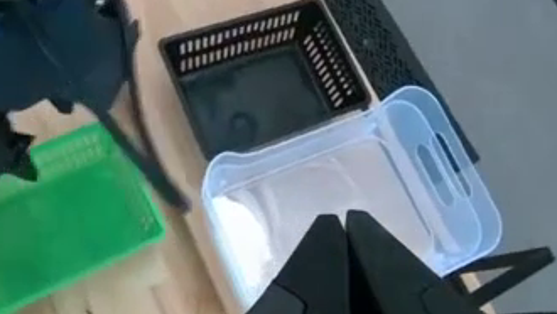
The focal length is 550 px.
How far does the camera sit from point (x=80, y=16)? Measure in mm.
245 mm
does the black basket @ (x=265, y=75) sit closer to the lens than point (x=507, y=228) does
Yes
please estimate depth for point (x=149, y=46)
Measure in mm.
506 mm
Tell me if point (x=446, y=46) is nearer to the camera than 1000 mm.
No
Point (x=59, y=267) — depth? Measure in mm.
470 mm
